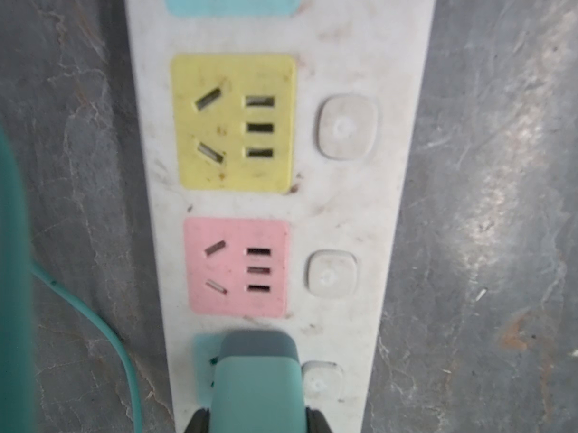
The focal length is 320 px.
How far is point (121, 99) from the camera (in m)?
0.119
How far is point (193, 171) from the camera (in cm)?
9.5
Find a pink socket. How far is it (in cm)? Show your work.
Pixel: (235, 268)
Endpoints: (186, 265), (287, 269)
Apparent size = √((287 − 186)² + (269 − 265)²) = 101 px
Actual size ≈ 3.3 cm
Depth = focal length × actual size / apparent size = 320 × 3.3 / 101 = 10.5 cm
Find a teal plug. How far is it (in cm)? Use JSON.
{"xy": [258, 386], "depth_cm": 9.0}
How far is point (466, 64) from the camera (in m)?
0.105
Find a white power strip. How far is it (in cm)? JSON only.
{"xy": [348, 198], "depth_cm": 9.4}
